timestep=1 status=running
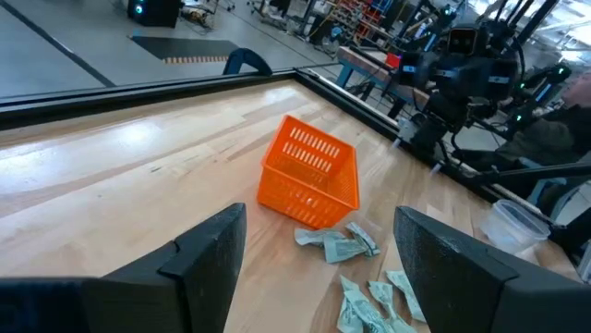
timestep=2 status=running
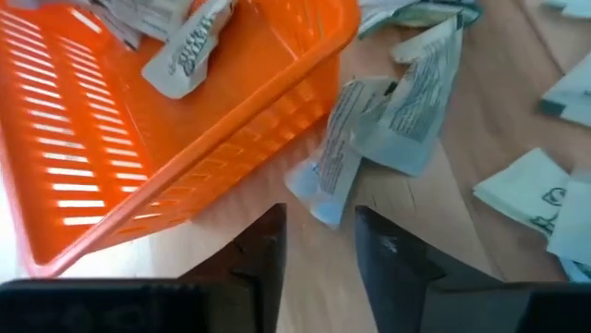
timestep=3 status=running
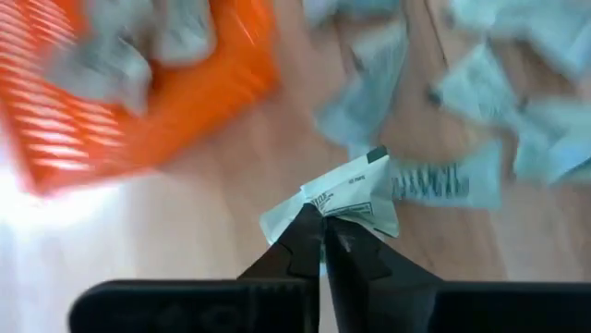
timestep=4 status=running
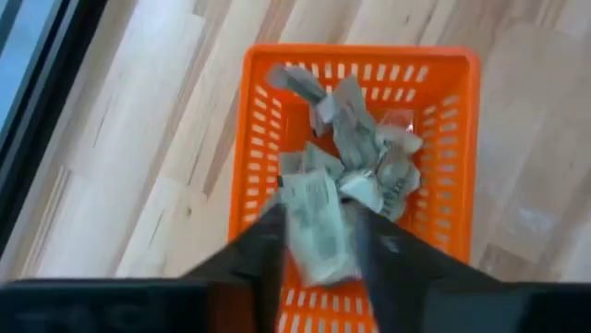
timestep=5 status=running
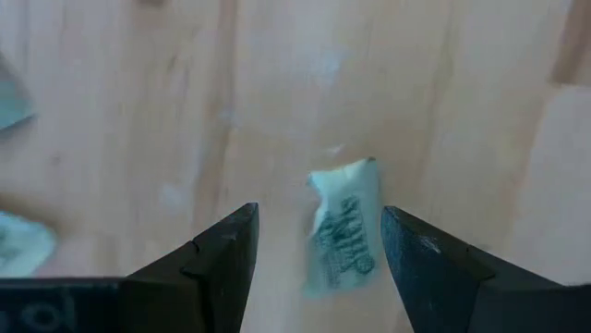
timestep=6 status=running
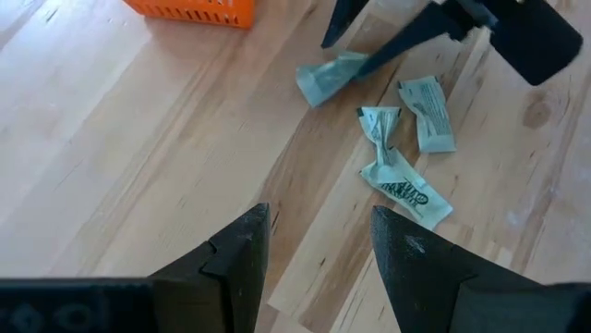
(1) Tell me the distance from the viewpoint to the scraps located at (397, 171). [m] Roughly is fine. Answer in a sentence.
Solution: The scraps located at (397, 171) are at a depth of 0.20 m.
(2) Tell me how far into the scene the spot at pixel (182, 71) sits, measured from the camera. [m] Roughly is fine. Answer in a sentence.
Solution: From the look of it, the spot at pixel (182, 71) is 0.22 m from the camera.
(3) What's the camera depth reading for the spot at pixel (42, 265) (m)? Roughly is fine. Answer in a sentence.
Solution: The estimated depth of the spot at pixel (42, 265) from the camera is 0.19 m.
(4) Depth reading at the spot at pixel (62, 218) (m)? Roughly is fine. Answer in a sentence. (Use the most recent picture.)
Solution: The estimated depth of the spot at pixel (62, 218) from the camera is 0.20 m.
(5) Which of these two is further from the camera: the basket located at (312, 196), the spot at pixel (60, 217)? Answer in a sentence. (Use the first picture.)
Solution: Measured from the camera, the farther of the basket located at (312, 196) and the spot at pixel (60, 217) is the basket located at (312, 196).
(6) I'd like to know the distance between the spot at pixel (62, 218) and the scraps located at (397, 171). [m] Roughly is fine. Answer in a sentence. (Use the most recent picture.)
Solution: The distance separating the spot at pixel (62, 218) and the scraps located at (397, 171) is roughly 0.23 m.
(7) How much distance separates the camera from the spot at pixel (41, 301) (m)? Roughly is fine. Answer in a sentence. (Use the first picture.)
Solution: The spot at pixel (41, 301) is at a depth of 0.04 m.
